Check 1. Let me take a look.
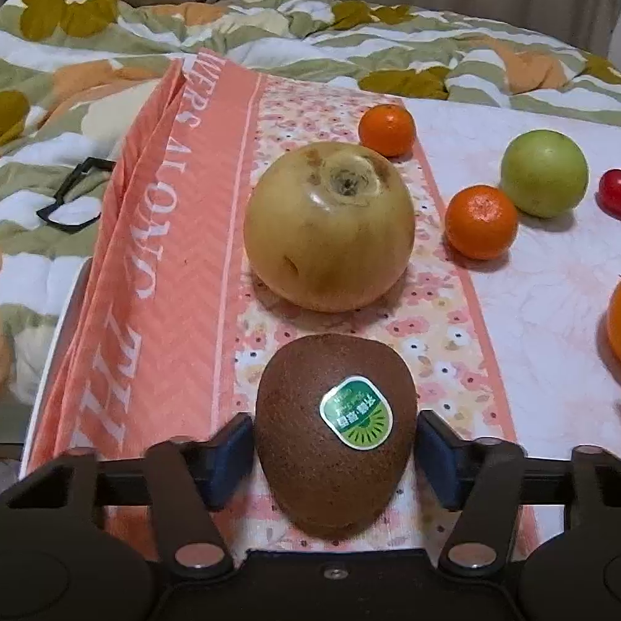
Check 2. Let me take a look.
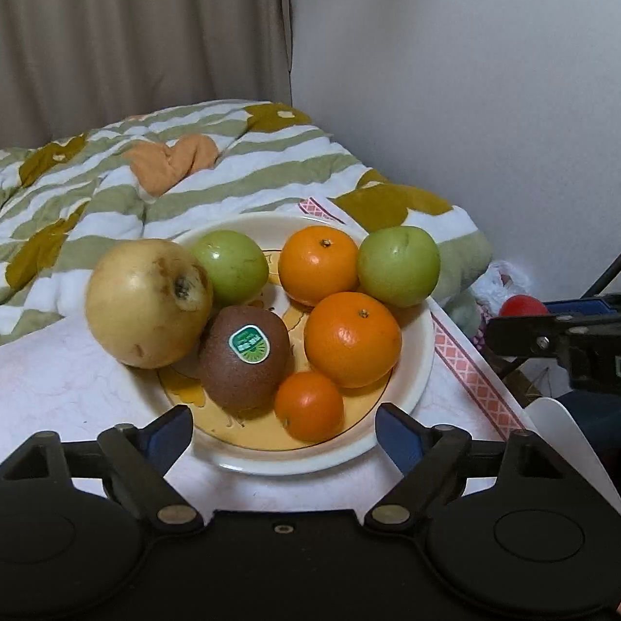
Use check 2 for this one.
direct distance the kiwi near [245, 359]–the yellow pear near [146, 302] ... 5.8 cm
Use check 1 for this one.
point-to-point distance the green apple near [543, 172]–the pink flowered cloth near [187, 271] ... 19.0 cm
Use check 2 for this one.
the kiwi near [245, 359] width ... 4.8 cm
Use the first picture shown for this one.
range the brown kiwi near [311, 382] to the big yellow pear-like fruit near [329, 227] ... 6.0 cm
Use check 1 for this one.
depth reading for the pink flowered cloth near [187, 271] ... 21.0 cm
